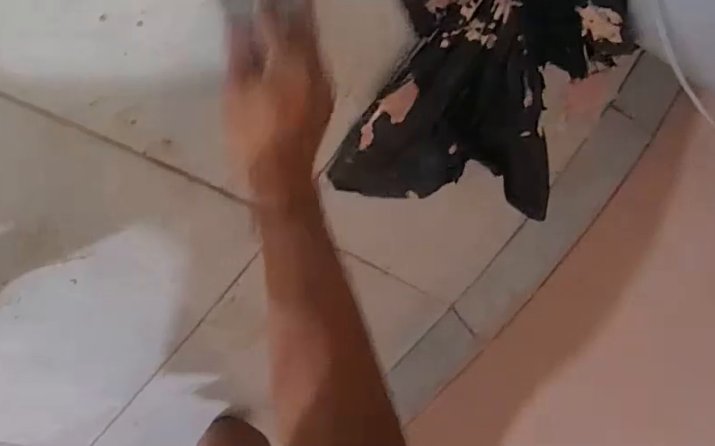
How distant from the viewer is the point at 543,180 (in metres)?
0.588

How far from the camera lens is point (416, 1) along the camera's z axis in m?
0.468

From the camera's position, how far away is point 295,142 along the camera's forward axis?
34.3cm

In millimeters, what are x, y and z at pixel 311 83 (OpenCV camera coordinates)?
(-26, -89, 353)

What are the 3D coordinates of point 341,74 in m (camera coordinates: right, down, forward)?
(-0.009, -0.129, 0.480)

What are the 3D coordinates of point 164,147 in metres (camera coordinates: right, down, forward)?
(-0.149, -0.061, 0.413)

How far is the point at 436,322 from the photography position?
0.829m

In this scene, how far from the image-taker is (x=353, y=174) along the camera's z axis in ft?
1.794

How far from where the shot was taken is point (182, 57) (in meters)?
0.381

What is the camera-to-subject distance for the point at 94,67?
0.345m

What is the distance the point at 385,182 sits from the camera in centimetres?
57.1

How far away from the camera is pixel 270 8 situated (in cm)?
37.5
